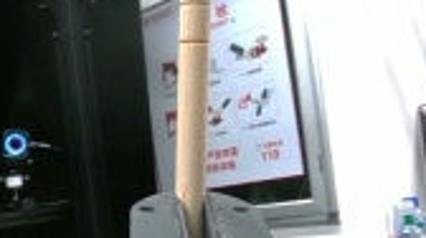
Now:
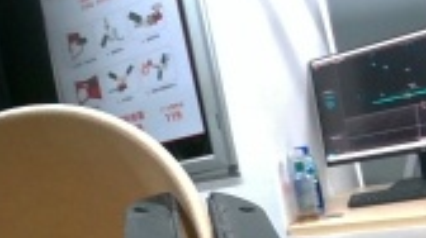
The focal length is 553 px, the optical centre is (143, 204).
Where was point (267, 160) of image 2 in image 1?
[372, 210]
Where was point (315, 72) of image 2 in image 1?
[425, 118]
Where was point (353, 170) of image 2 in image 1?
out of view
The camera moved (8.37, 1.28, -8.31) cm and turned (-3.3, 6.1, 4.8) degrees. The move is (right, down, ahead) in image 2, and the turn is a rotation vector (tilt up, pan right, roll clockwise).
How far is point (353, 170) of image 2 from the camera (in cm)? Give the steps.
Match in image 1: out of view, so can't triangulate
Depth ≈ 209.0 cm
